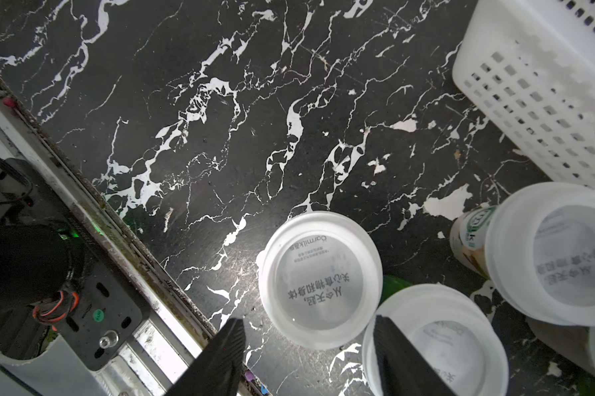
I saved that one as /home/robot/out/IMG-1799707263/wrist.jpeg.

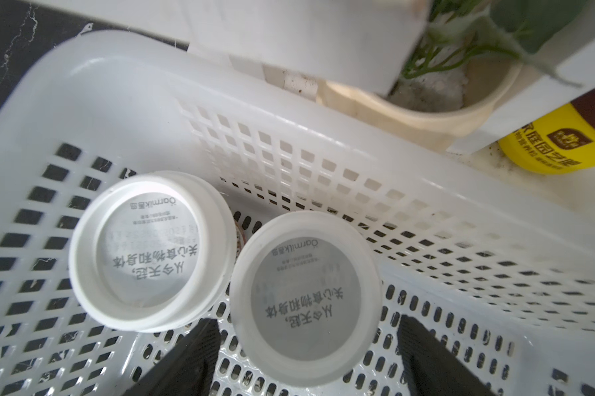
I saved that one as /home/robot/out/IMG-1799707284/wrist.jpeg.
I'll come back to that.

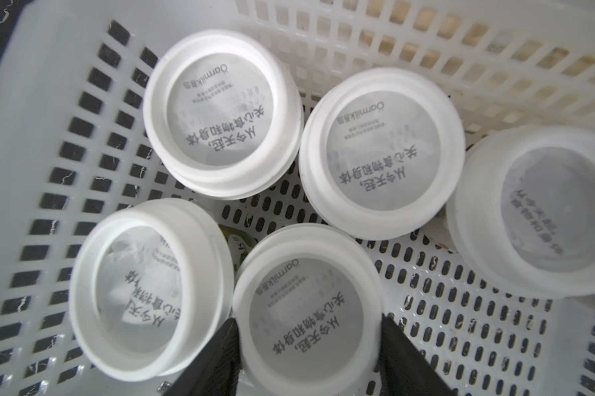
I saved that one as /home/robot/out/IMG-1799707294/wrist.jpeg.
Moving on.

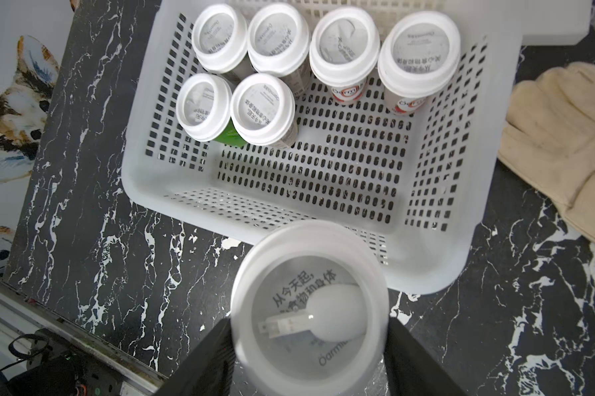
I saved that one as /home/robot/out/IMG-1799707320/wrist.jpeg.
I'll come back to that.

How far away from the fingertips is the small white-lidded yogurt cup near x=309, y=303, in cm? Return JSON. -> {"estimate_cm": 1.8}
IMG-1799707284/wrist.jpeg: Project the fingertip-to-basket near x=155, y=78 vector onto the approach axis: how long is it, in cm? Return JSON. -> {"estimate_cm": 4.5}
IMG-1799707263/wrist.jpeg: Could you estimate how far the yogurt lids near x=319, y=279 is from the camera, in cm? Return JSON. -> {"estimate_cm": 13.1}
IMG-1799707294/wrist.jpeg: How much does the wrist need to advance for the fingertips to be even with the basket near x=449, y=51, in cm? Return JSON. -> {"estimate_cm": 5.8}
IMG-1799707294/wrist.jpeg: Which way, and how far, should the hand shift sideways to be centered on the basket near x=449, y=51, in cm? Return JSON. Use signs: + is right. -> {"right_cm": 6.3}
